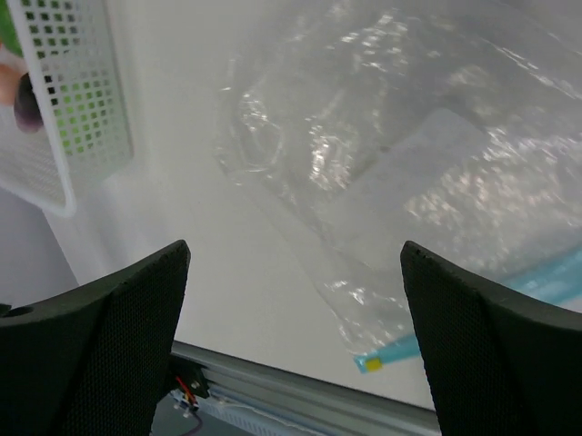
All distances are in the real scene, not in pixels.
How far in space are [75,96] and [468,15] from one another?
349mm

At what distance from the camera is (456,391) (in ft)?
0.331

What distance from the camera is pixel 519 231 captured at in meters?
0.254

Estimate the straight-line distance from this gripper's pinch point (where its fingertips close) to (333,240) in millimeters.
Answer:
201

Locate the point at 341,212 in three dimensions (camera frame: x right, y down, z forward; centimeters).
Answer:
(3.8, 0.3, 33.2)

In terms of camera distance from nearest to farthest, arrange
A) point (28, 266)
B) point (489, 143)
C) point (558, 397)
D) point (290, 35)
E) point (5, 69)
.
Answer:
point (558, 397) < point (489, 143) < point (290, 35) < point (5, 69) < point (28, 266)

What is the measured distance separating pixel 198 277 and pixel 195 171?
0.160m

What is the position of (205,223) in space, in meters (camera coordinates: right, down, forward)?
(-0.120, 0.020, 0.451)

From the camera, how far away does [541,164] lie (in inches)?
9.21

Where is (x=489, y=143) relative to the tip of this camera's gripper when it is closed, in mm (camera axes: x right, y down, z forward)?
(132, -61, 96)

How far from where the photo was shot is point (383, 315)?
1.131ft

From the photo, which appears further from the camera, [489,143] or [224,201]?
[224,201]

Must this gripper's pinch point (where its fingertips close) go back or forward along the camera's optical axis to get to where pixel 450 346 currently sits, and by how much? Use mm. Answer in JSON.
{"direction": "back", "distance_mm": 45}

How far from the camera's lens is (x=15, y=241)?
682mm

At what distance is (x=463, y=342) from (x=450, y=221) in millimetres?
197

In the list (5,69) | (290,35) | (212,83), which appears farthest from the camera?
(5,69)

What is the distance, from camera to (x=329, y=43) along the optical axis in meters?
0.287

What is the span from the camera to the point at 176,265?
0.444ft

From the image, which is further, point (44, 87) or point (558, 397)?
point (44, 87)

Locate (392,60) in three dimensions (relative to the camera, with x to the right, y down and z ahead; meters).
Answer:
(0.068, -0.109, 0.264)

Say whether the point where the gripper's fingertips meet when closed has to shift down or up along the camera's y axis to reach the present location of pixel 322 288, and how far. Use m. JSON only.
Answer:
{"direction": "down", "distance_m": 0.068}

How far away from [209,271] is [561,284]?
1.262 ft

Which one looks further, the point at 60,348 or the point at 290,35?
the point at 290,35

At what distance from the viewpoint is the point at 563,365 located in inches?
2.37

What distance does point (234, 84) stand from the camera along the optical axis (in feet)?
1.162

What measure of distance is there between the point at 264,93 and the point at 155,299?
0.861 ft

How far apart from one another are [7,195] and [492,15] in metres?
0.825
